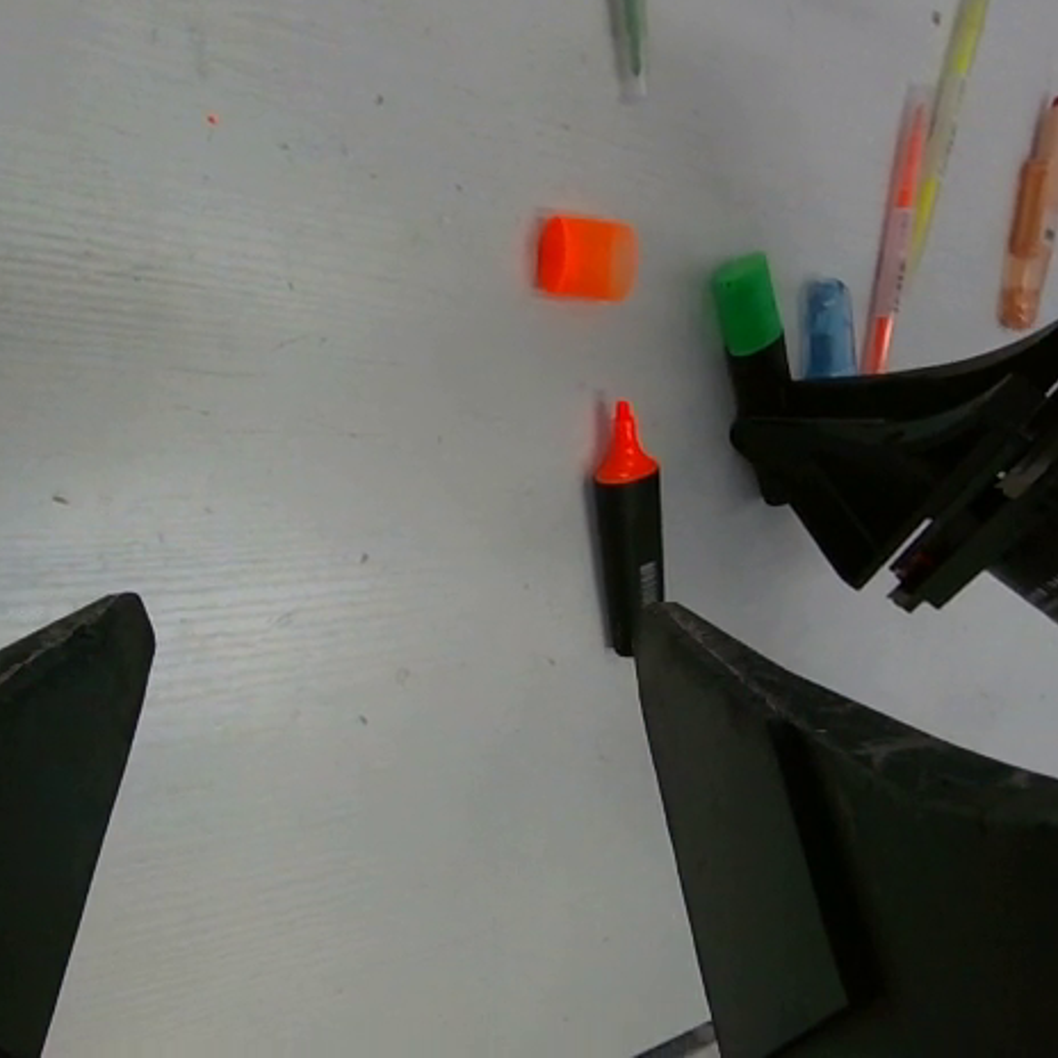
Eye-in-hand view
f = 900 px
> How long is the green cap at its longest point in centimetres? Use a full sentence.
The overall length of the green cap works out to 3.7 centimeters.
> Which lies at the greater depth: the green cap or the thin orange pen located at (890, 272)? Use a full sentence.
Of the green cap and the thin orange pen located at (890, 272), the camera is farther from the thin orange pen.
> Not the length, the width: how wide is the green cap in centimetres? Use a full sentence.
Edge to edge, the green cap spans 2.1 centimeters.
